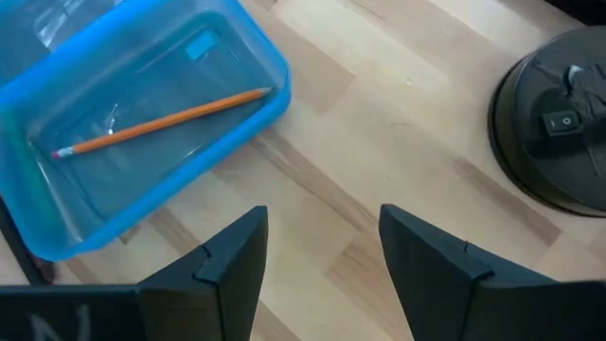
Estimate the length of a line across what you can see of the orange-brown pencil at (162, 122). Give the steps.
Real size ≈ 18.9 cm
Edge pixels: (52, 156), (270, 89)
Apparent size = √((270 − 52)² + (156 − 89)²) = 228 px
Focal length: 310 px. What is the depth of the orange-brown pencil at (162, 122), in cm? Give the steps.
Depth = focal length × real size ÷ apparent size = 310 × 18.9 ÷ 228 = 25.7 cm
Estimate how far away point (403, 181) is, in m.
0.23
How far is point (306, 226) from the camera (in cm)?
22.8
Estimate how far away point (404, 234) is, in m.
0.09
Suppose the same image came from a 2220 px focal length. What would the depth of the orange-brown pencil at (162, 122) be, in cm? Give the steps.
Depth = focal length × real size ÷ apparent size = 2220 × 18.9 ÷ 228 = 184.0 cm
